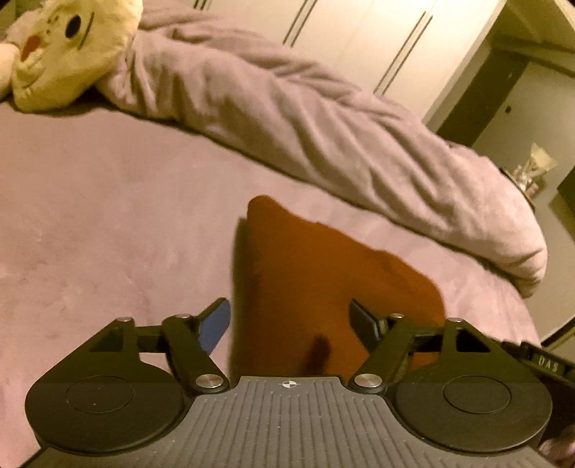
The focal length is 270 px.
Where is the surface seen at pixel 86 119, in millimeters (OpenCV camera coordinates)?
(-316, -185, 304)

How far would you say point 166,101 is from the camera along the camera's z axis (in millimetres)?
358

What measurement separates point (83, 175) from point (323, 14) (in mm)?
1956

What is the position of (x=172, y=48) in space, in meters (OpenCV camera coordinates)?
(-0.198, -0.323, 0.344)

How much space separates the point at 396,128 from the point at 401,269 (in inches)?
12.70

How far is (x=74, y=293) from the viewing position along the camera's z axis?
0.165m

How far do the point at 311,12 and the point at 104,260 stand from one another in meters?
2.034

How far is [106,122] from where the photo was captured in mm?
320

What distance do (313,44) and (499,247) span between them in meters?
1.816

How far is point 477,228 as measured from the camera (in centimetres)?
46.0

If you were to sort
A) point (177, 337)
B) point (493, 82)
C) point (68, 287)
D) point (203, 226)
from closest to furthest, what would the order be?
point (177, 337)
point (68, 287)
point (203, 226)
point (493, 82)

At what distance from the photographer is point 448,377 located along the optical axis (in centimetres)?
5.5

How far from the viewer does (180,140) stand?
14.46 inches

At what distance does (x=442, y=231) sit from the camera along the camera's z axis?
463 millimetres

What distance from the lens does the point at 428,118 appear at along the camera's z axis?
1822mm

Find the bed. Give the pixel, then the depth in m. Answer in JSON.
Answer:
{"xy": [107, 215], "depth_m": 0.230}

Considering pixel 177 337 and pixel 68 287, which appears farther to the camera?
pixel 68 287

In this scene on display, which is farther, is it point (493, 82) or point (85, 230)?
point (493, 82)
